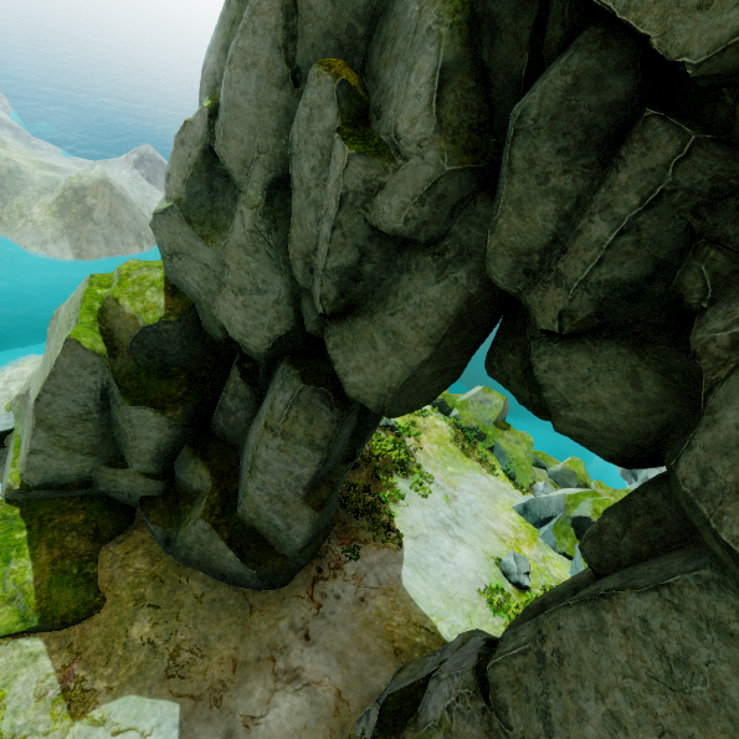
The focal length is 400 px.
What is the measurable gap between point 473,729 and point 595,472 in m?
41.7

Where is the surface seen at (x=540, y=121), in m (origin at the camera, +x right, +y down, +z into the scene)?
(1.66, -2.42, 3.85)

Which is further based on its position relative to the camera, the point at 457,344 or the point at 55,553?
the point at 55,553

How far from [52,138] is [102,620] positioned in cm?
7571

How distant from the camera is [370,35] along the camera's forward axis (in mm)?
5342

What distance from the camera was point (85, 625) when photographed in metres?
9.68

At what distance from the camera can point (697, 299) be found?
3462 mm

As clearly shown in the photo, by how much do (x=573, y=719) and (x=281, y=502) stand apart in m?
7.89

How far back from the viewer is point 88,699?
8853 millimetres

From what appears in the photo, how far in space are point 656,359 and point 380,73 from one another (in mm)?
4839

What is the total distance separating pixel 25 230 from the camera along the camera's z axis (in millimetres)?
33941

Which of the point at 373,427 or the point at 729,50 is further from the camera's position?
the point at 373,427

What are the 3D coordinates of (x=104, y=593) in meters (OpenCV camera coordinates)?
(-6.87, 5.79, 10.26)

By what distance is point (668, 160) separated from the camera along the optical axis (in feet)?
9.81

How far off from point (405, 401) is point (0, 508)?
456 inches

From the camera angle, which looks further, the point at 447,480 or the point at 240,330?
the point at 447,480

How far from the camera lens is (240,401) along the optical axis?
1101 cm

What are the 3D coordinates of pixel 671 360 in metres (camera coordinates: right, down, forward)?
(3.02, -0.09, 4.07)

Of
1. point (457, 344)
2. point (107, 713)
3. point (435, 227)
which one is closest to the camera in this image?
point (435, 227)

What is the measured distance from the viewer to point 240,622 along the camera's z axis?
10841mm

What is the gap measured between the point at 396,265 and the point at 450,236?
1026 mm

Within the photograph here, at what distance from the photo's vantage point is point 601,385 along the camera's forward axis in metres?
4.60

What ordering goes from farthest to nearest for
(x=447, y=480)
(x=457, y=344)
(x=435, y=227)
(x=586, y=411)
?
(x=447, y=480) > (x=457, y=344) > (x=435, y=227) > (x=586, y=411)
